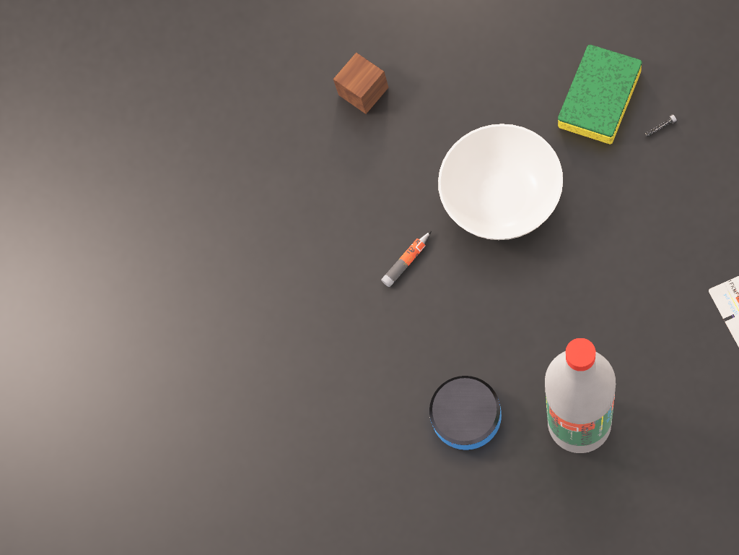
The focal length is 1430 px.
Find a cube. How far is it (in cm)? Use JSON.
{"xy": [361, 83], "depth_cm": 185.6}
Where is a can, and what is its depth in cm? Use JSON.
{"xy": [465, 412], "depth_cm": 170.7}
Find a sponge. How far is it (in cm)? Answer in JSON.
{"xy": [600, 94], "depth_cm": 182.7}
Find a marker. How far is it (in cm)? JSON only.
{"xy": [405, 260], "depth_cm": 180.3}
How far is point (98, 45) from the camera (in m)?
1.98
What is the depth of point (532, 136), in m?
1.80
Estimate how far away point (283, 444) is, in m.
1.76
